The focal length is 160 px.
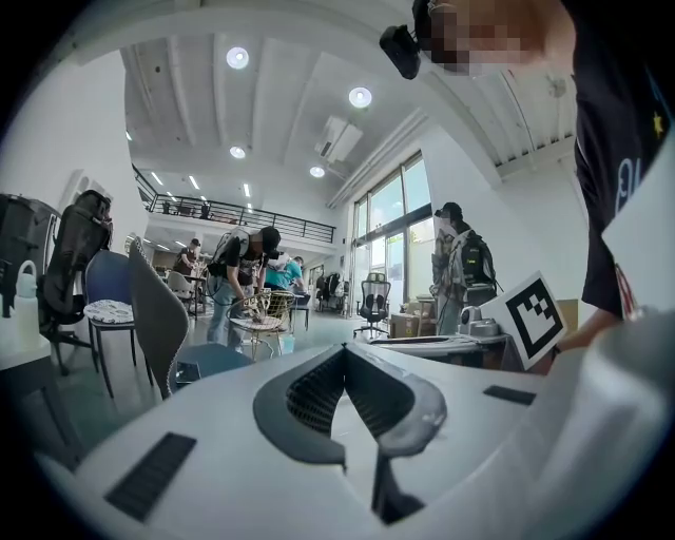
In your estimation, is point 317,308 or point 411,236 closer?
point 411,236

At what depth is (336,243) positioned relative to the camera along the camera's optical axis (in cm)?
605.6

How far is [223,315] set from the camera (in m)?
1.182

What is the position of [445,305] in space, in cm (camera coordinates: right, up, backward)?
(75.7, -28.1, -99.9)

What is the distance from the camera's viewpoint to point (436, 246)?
1.172 meters

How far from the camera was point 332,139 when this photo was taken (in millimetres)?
3750

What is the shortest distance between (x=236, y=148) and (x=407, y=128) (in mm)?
4715

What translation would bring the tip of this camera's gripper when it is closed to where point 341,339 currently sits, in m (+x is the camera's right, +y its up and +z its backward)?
(0.018, -1.109, -2.288)

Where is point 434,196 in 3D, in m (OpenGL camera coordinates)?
(1.751, 1.293, -2.566)

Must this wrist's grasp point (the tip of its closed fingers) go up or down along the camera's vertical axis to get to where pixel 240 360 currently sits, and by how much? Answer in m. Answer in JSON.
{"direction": "down", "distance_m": 0.334}

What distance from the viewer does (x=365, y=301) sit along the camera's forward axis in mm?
2637

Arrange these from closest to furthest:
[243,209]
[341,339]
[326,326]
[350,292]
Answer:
[341,339] < [326,326] < [350,292] < [243,209]

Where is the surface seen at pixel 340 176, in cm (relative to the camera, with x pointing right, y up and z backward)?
(1.9, 316.2, -517.6)

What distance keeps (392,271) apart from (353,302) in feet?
4.569

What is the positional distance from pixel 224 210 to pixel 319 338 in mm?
5765

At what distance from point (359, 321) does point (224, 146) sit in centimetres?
756.5

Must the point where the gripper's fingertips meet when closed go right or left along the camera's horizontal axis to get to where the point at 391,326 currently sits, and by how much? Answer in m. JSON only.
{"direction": "right", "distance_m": 0.800}

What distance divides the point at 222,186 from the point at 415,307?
24.581 ft

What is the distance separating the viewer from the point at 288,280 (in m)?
2.511

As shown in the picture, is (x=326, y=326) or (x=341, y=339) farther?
(x=326, y=326)

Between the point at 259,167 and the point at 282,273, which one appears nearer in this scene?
the point at 282,273

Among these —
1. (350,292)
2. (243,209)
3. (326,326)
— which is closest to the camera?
(326,326)

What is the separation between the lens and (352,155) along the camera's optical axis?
181.29 inches

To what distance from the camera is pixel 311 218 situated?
6.190 metres

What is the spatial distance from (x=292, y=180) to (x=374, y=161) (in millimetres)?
3402

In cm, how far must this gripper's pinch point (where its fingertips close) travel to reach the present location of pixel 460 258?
113.3

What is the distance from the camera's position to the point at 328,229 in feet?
20.907
